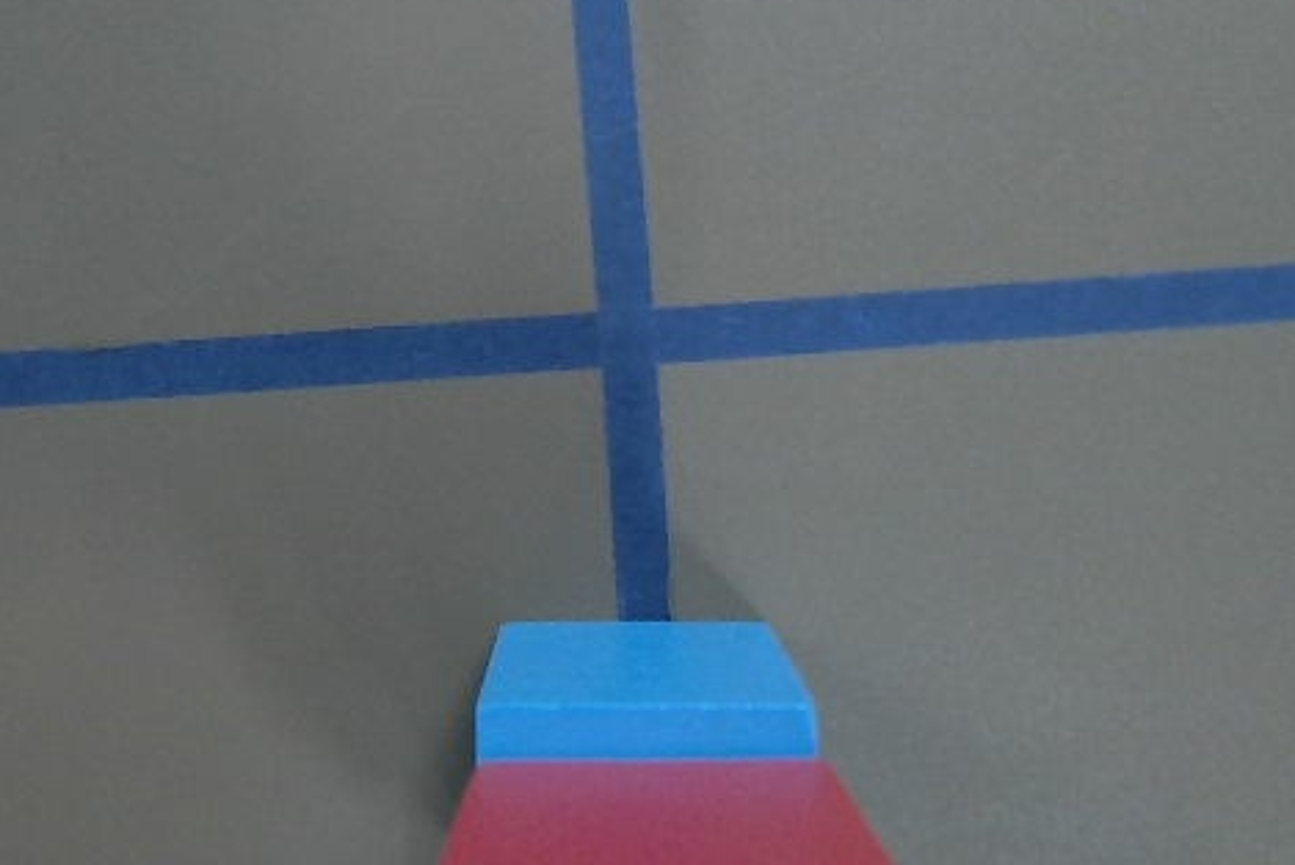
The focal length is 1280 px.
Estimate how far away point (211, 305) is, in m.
0.229
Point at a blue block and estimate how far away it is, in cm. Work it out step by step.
Pixel: (592, 686)
Edges: (481, 692), (804, 689)
Span in pixels = √((804 − 481)² + (692 − 689)²) = 323 px
True span ≈ 4.6 cm
Depth = focal length × true span ÷ span in pixels = 1280 × 4.6 ÷ 323 = 18.2 cm
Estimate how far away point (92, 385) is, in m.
0.229
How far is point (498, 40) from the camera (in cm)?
22.7
